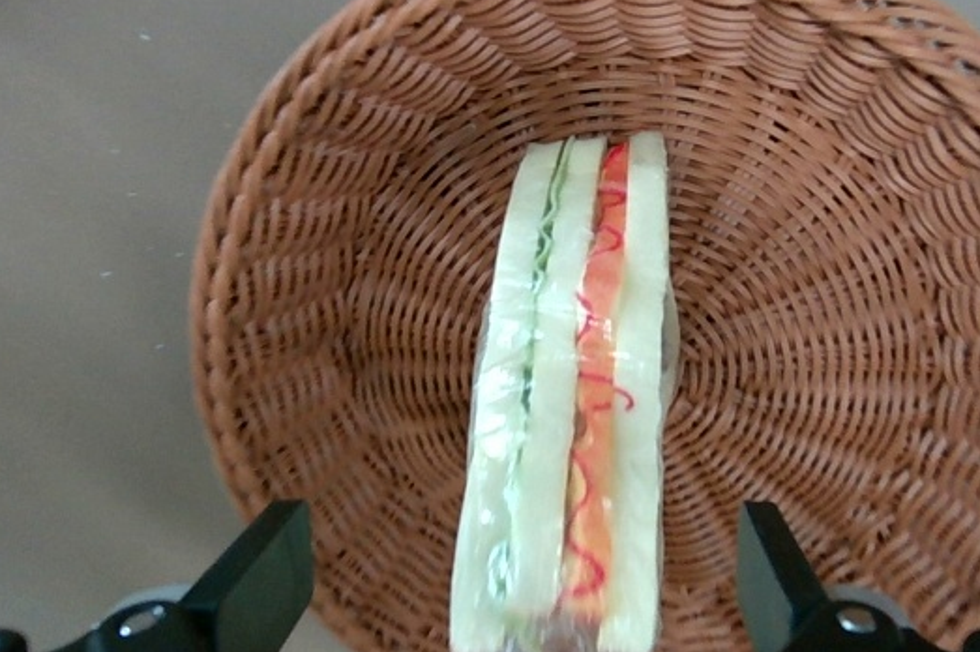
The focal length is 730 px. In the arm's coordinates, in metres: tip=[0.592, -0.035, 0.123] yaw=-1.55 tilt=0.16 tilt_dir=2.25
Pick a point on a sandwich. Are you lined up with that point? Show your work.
Sandwich: pixel (563, 420)
Where the gripper would land: (538, 488)
Offset right in the image ≈ 0.004 m
Offset up in the image ≈ 0.013 m
Image right, in the arm's axes = (cos(yaw), sin(yaw)) = (cos(-1.55), sin(-1.55)) = (0.021, -1.000)
Image up, in the arm's axes = (-sin(yaw), cos(yaw)) = (1.000, 0.021)
Move = offset right * image right + offset up * image up = 0.004 * (0.021, -1.000) + 0.013 * (1.000, 0.021) = (0.013, -0.004) m
New position = tip + move = (0.592, -0.035) + (0.013, -0.004) = (0.605, -0.039) m
Distance to move = sqrt(0.013^2 + (-0.004)^2) = 0.014 m
Lined up (within 0.02 m)? 0.014 < 0.02, so yes
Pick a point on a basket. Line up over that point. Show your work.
Basket: pixel (879, 250)
Where the gripper would land: (538, 488)
Offset right in the image ≈ 0.102 m
Offset up in the image ≈ 0.038 m
Image right, in the arm's axes = (cos(yaw), sin(yaw)) = (cos(-1.55), sin(-1.55)) = (0.021, -1.000)
Image up, in the arm's axes = (-sin(yaw), cos(yaw)) = (1.000, 0.021)
Move = offset right * image right + offset up * image up = 0.102 * (0.021, -1.000) + 0.038 * (1.000, 0.021) = (0.040, -0.101) m
New position = tip + move = (0.592, -0.035) + (0.040, -0.101) = (0.632, -0.136) m
Distance to move = sqrt(0.040^2 + (-0.101)^2) = 0.109 m
Lined up before moving (within 0.02 m)? 0.109 >= 0.02, so no
